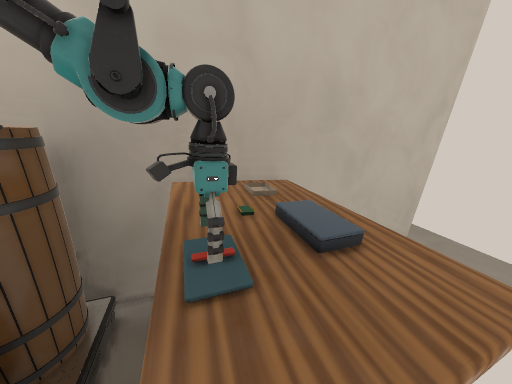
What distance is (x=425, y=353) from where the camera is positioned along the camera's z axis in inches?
9.92

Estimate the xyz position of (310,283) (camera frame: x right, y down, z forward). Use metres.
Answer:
(0.106, 0.178, 0.359)

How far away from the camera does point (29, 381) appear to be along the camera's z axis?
62.6 centimetres

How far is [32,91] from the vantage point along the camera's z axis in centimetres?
73.8

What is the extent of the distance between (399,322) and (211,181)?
0.372 meters

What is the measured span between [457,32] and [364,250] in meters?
2.172

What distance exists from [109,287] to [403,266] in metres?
1.423

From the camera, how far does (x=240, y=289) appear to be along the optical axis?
32.7cm

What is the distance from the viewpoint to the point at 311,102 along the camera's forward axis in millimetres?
1191

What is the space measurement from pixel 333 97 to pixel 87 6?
50.87 inches

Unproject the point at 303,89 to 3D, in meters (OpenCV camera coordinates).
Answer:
(0.295, -0.637, 1.145)

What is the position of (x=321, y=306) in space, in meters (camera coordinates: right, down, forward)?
(0.111, 0.193, 0.311)

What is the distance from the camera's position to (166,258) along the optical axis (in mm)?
398

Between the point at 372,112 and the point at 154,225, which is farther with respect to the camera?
the point at 372,112

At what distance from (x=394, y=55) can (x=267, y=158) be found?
3.903 feet

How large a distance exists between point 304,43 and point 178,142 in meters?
0.916

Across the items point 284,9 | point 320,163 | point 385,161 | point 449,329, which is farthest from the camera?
point 385,161

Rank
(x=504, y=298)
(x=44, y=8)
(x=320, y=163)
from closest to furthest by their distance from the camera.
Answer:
(x=44, y=8) < (x=504, y=298) < (x=320, y=163)

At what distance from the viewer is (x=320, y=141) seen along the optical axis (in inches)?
51.47

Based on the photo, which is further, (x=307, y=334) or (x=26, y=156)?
(x=26, y=156)

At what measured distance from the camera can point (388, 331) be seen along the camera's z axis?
0.278 meters

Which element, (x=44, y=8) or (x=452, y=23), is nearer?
(x=44, y=8)

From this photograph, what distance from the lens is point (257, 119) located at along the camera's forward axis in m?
1.098
